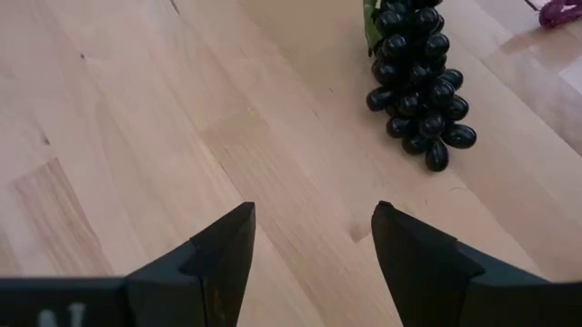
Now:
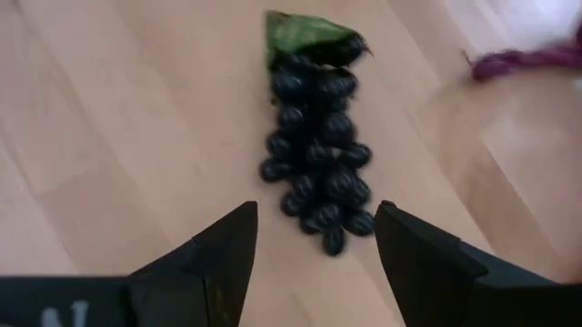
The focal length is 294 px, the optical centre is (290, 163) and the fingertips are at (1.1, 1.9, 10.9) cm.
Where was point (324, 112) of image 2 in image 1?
[422, 43]
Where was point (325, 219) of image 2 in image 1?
[431, 126]
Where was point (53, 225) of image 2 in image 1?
[213, 153]
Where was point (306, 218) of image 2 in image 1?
[409, 138]
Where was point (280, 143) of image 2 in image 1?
[387, 70]
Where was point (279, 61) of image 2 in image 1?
[378, 11]
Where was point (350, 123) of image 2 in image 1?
[447, 40]
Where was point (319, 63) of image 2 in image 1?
[412, 9]
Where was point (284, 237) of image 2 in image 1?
[390, 162]
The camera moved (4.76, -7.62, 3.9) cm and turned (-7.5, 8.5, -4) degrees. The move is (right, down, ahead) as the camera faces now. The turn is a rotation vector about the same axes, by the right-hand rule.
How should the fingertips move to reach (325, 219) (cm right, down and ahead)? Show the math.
Match in image 1: (431, 126)
Lens distortion: small
With the camera's turn undone = (431, 126) rotated by (7.5, -8.5, 4) degrees = (386, 98)
Disparity in y = 98 - 219 = -121 px
Pixels from centre = 98 - 163 = -65 px
Depth = (focal length * move down - pixels from centre * move ahead) / disparity = (294 * (-7.62) - (-65) * 3.9) / (-121) = (-2240.28 - (-253.5)) / (-121) = -1986.78 / (-121) = 16.4 cm
Right of the camera = (x - centre x) * depth / focal length = (325 - 290) * 16.4 / 294 = 2.0 cm
Down from the camera = (y - centre y) * depth / focal length = (219 - 163) * 16.4 / 294 = 3.1 cm
From the fingertips = (right, down, depth) - fingertips = (2.0, 3.1, 16.4) - (1.1, 1.9, 10.9) = (0.9, 1.2, 5.5) cm
Between the fingers? no
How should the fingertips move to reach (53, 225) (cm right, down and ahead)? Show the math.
Match in image 1: (213, 153)
Lens distortion: small
With the camera's turn undone = (213, 153) rotated by (7.5, -8.5, 4) degrees = (165, 105)
Disparity in y = 105 - 225 = -120 px
Pixels from centre = 105 - 163 = -58 px
Depth = (focal length * move down - pixels from centre * move ahead) / disparity = (294 * (-7.62) - (-58) * 3.9) / (-120) = (-2240.28 - (-226.2)) / (-120) = -2014.08 / (-120) = 16.8 cm
Right of the camera ~ -13.8 cm
Down from the camera ~ 3.6 cm
From the fingertips = (right, down, depth) - fingertips = (-13.8, 3.6, 16.8) - (1.1, 1.9, 10.9) = (-14.9, 1.7, 5.9) cm
Between the fingers? no
